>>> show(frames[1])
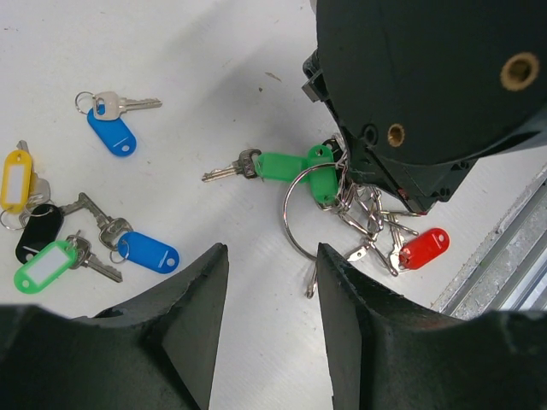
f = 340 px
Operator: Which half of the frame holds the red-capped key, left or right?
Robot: Right.
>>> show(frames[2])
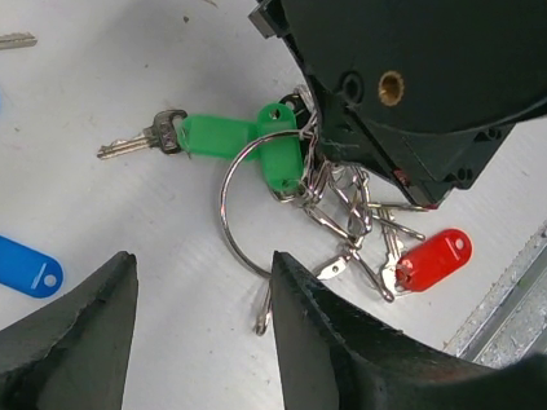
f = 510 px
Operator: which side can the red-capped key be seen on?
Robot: Right.
